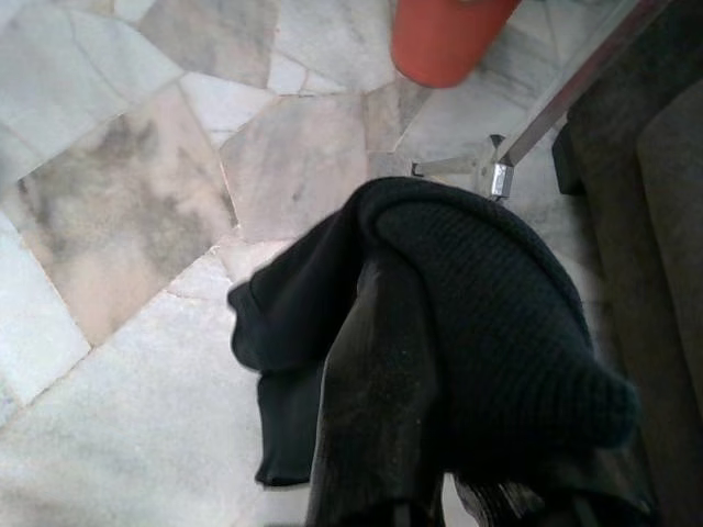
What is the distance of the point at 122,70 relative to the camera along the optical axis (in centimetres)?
81.6

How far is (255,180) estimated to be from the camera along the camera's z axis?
2.533 feet

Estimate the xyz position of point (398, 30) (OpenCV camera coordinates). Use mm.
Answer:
(89, -441, 862)

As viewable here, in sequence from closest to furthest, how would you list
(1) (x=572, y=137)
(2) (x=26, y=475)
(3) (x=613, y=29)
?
(3) (x=613, y=29)
(2) (x=26, y=475)
(1) (x=572, y=137)

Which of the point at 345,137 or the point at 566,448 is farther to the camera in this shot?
the point at 345,137

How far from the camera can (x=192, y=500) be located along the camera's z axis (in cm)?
58.8

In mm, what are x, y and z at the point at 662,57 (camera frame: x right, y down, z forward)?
(427, -273, 609)

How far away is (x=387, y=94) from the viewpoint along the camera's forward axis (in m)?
0.889

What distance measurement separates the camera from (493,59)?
97.6 centimetres

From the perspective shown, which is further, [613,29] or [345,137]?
[345,137]

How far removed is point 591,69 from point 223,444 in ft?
2.012

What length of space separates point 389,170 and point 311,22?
1.259ft

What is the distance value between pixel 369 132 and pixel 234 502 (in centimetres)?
65.4

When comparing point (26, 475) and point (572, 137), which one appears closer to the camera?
point (26, 475)

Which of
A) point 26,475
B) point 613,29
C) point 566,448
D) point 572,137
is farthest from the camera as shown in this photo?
point 572,137

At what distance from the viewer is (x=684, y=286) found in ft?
1.727

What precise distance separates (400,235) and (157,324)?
668 mm

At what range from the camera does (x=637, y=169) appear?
25.04 inches

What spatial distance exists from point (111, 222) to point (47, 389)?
0.851ft

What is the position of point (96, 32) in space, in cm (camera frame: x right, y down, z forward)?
(-48.8, -42.6, 84.0)

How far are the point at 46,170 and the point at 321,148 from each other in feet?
1.498

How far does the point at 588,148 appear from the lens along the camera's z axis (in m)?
0.768

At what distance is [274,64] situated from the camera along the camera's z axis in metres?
0.873
